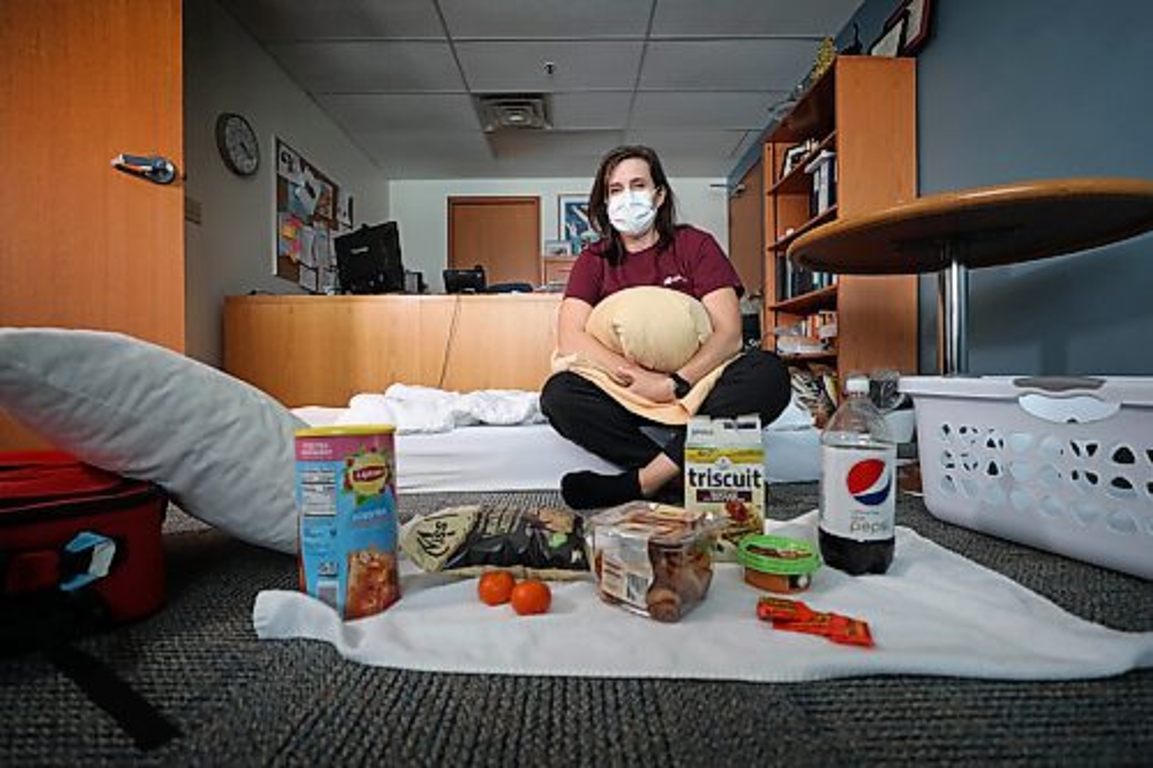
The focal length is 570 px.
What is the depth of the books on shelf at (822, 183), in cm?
214.8
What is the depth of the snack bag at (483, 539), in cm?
71.2
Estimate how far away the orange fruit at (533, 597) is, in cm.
60.7
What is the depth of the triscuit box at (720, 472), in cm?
80.2
